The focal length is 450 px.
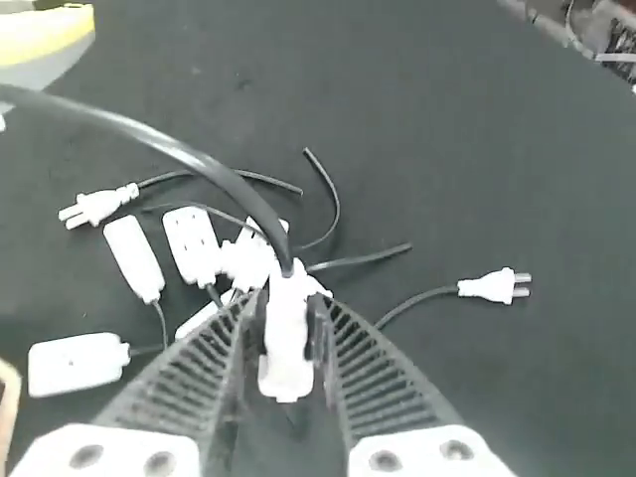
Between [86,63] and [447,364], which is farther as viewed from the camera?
[86,63]

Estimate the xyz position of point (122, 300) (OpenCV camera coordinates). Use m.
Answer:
(-0.129, 0.047, 0.308)

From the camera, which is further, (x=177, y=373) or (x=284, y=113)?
(x=284, y=113)

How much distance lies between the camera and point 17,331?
294mm

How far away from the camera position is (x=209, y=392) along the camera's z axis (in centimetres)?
9.1

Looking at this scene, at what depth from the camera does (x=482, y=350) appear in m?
0.327

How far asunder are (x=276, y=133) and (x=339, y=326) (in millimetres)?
267

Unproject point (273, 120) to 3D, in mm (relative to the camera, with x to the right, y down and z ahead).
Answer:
(-31, -89, 362)

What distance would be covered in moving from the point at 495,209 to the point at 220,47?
261 millimetres

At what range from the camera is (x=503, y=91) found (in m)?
0.397

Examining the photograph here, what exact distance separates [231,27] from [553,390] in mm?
379

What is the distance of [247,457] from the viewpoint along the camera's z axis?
0.288 meters

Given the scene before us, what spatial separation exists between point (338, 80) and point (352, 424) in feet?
1.111

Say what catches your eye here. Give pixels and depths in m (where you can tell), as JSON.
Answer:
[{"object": "slotted socket", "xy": [195, 244], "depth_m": 0.311}, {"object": "white connector", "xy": [285, 357], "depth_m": 0.129}, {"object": "narrow white block", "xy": [132, 256], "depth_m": 0.305}, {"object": "desk", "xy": [448, 119], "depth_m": 0.382}, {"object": "thick black cable", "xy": [178, 149]}, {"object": "lone socket", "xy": [78, 363], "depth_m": 0.278}]

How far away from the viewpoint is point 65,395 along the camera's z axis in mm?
286

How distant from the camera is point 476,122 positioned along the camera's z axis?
384 mm

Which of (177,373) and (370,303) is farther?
(370,303)

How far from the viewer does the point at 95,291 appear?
12.11 inches
